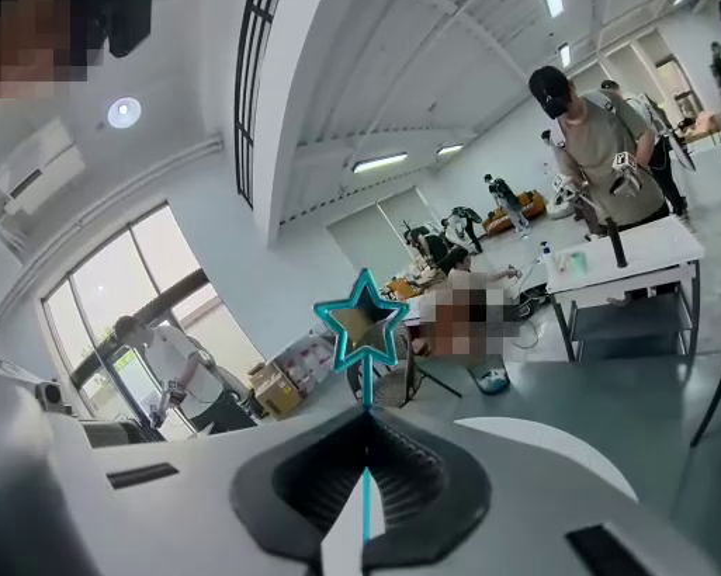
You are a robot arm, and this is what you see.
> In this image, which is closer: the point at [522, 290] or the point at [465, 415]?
the point at [465, 415]
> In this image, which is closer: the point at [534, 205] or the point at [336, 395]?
the point at [336, 395]
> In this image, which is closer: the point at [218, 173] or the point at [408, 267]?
the point at [218, 173]
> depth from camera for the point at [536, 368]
3.2 feet
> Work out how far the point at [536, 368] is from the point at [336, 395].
7.7 feet
